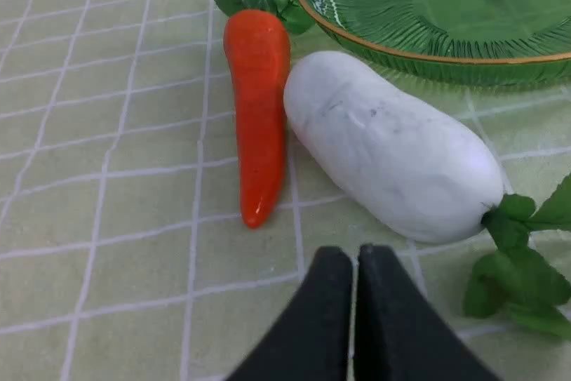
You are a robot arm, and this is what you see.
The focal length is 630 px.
Query: If the camera may only move in a straight line, which of the radish at pixel (x=407, y=161) or the carrot at pixel (x=257, y=3) is the shorter trip to bump?
Result: the radish
Query: If this photo were converted to a disparity image with closer points shown lighter, which would be lighter, the radish at pixel (x=407, y=161) or the carrot at pixel (x=257, y=3)?
Result: the radish
Query: Is this statement true or false: the carrot at pixel (x=257, y=3) is not to the right of the radish at pixel (x=407, y=161)?
Result: true
Query: Does nudging the carrot at pixel (x=257, y=3) toward the left edge of the picture mean closing in on the radish at pixel (x=407, y=161) sideways?
Result: no
